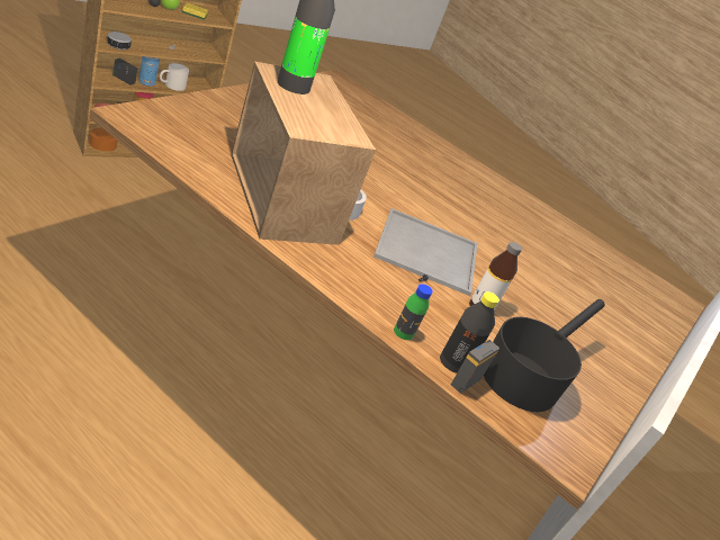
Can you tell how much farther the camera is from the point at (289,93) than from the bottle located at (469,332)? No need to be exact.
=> My estimate is 0.2 m.
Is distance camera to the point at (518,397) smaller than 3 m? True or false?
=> True
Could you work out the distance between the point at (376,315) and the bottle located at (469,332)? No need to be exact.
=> It's about 0.2 m.
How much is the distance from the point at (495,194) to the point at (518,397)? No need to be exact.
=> I get 0.9 m.
